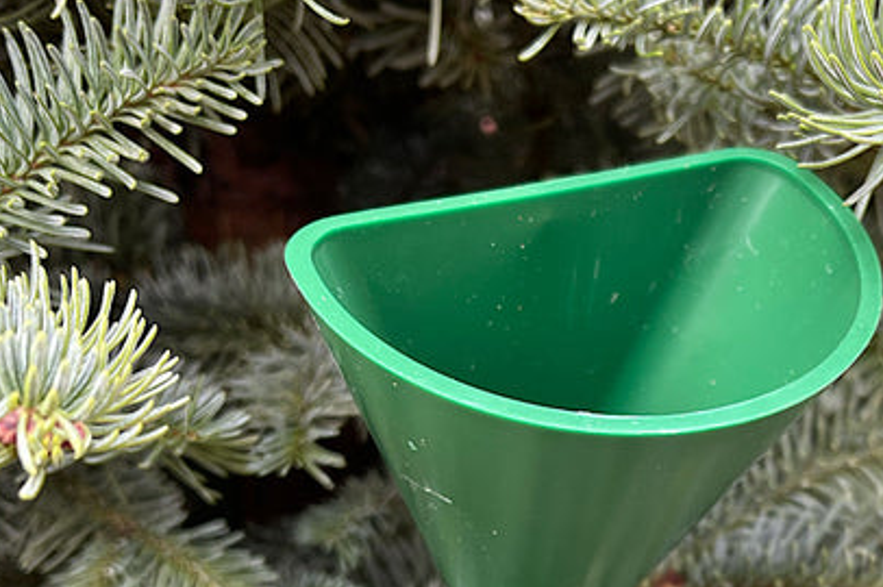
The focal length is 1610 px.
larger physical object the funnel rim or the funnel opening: funnel opening
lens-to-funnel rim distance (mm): 291
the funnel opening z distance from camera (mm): 373
